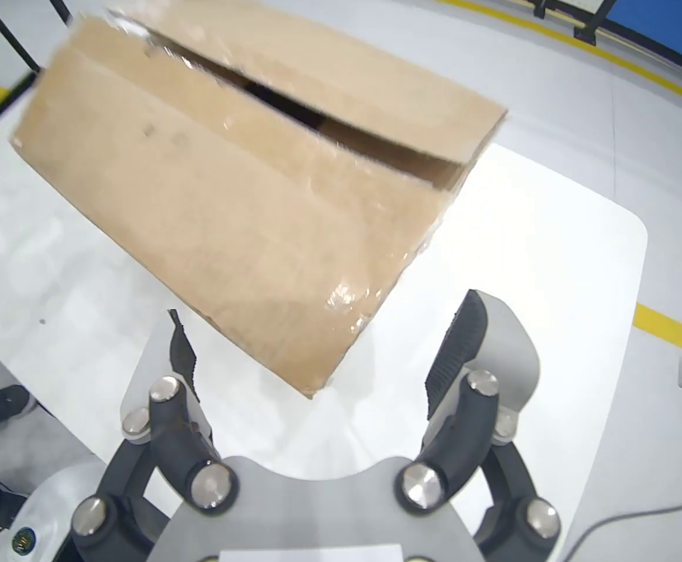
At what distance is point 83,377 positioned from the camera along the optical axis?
0.908 feet

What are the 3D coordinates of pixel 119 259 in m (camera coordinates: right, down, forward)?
(-0.270, -0.023, 0.324)

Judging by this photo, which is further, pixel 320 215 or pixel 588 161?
pixel 588 161

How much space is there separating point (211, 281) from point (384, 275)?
9.1cm

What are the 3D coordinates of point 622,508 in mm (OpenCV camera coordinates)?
(792, 637, 719)

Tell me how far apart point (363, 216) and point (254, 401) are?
0.759 ft

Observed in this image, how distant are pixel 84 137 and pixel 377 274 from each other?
0.707 ft

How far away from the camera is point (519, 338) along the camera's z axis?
83 mm

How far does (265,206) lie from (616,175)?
1.692 m

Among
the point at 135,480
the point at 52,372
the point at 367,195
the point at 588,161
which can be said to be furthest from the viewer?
the point at 588,161

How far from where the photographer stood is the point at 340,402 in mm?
285

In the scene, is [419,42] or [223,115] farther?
[419,42]

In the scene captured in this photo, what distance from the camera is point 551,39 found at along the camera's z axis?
151.4 centimetres

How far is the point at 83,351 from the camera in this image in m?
0.286

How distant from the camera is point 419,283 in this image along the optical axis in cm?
33.1

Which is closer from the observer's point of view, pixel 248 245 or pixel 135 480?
pixel 135 480

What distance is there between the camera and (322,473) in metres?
0.264

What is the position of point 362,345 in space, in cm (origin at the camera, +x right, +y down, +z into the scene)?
(2.1, 7.5, 30.5)

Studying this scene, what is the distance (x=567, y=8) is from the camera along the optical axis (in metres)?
1.482

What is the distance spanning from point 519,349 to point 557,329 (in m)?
0.308

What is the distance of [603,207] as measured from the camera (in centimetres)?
37.8

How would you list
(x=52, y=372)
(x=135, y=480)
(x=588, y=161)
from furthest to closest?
(x=588, y=161) > (x=52, y=372) > (x=135, y=480)
